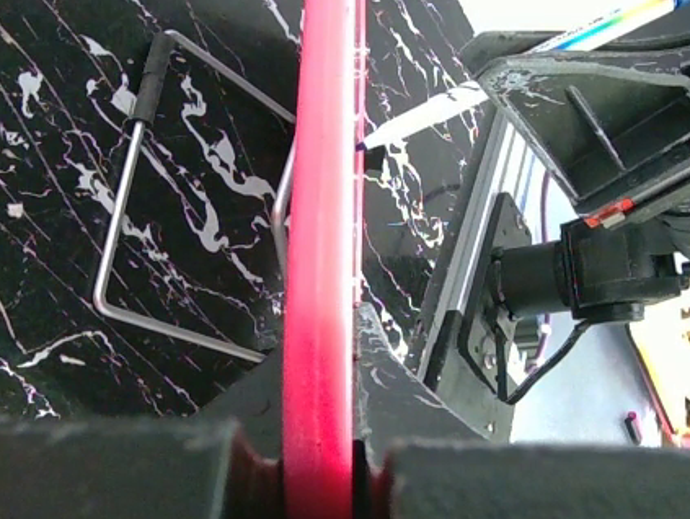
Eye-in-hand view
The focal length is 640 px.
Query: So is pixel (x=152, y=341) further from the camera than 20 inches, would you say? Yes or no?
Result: no
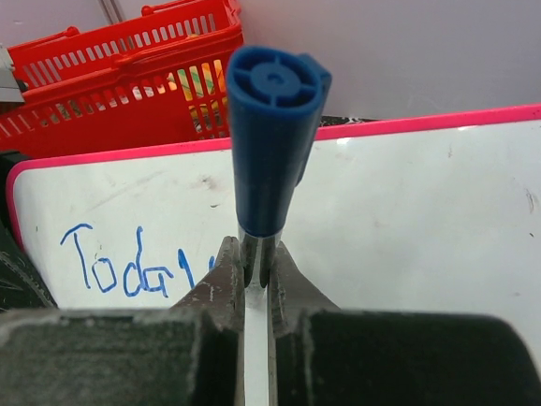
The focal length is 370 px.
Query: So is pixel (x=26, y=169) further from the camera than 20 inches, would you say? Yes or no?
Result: no
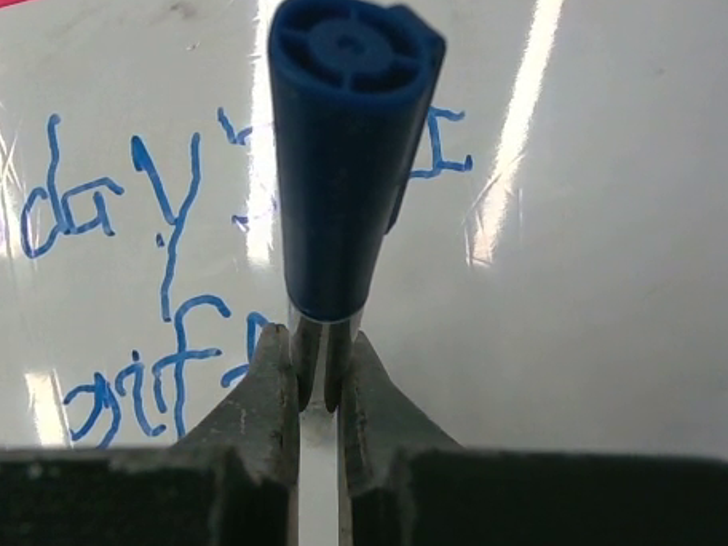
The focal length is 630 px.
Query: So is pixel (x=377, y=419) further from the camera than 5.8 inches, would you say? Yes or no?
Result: no
